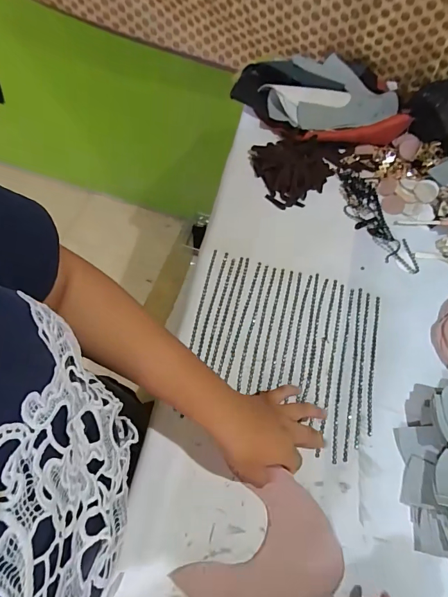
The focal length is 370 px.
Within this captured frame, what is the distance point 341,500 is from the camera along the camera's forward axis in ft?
1.40

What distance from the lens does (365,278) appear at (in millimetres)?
549

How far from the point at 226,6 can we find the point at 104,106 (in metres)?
0.61

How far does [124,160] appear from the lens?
141.4cm

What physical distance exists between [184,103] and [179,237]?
530mm

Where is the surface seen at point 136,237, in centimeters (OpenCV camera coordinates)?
(-35.6, -24.6, 149.3)

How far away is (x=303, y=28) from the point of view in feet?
2.39

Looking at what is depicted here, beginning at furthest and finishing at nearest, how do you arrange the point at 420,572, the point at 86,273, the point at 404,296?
the point at 404,296 → the point at 420,572 → the point at 86,273

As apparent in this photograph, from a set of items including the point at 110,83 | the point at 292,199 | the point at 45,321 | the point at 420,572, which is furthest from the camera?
the point at 110,83

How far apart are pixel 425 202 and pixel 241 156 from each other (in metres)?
0.31

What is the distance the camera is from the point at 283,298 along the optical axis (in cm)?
52.7

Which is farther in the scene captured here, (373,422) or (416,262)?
(416,262)

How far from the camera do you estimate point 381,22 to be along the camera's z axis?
2.179ft

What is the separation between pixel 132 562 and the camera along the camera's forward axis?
1.279 ft

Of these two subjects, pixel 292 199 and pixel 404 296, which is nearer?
pixel 404 296

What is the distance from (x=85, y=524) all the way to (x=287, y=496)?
0.874 ft

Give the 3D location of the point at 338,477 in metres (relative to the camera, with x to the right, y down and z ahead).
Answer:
(0.136, 0.211, 0.435)

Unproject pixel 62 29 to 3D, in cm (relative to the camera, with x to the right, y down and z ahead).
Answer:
(-44.3, -73.9, 100.9)

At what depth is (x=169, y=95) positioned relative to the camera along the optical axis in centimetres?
106.7

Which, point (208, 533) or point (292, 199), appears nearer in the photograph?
point (208, 533)

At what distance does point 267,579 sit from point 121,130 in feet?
4.37

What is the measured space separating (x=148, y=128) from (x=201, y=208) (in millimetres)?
350

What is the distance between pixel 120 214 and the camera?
4.915 ft
